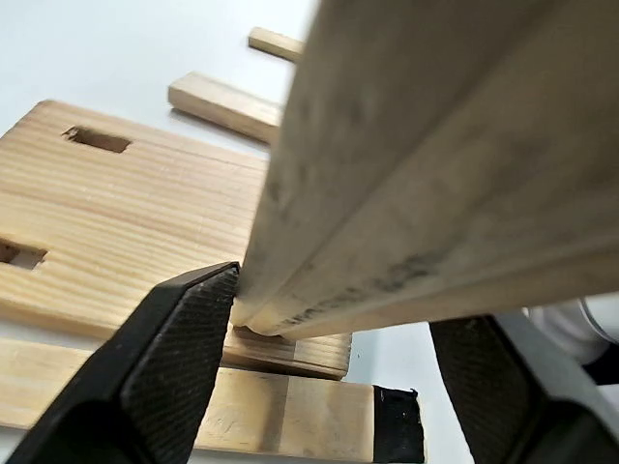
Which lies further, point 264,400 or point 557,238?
point 264,400

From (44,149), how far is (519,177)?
225mm

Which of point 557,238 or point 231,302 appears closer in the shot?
point 557,238

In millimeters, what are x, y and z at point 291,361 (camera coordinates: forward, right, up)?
(130, -12, -49)

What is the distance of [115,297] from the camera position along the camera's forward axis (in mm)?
129

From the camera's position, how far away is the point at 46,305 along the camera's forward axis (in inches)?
4.77

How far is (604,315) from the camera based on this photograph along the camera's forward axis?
0.178 metres

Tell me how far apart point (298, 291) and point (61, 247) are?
0.413ft

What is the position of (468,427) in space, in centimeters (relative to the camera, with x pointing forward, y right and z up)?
(7.0, 3.6, -4.2)

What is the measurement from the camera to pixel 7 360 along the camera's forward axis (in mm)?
113

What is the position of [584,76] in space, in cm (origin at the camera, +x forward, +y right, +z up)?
(3.3, 3.0, 2.0)

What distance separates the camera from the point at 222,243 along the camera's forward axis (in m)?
0.155

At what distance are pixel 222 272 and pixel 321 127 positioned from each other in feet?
0.179

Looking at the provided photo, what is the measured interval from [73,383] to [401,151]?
67 mm

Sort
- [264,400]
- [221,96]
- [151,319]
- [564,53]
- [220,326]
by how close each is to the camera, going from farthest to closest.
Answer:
[221,96], [264,400], [220,326], [151,319], [564,53]

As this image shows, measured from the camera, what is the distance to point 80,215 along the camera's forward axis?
0.480 feet

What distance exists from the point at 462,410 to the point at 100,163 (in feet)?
0.673

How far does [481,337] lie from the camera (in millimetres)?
64

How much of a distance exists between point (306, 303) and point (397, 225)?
0.043 metres

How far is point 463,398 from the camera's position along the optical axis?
0.236ft

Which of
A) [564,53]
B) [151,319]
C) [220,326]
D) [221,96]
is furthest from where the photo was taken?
[221,96]

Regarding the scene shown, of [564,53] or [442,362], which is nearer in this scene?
[564,53]

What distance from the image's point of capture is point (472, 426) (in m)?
0.069
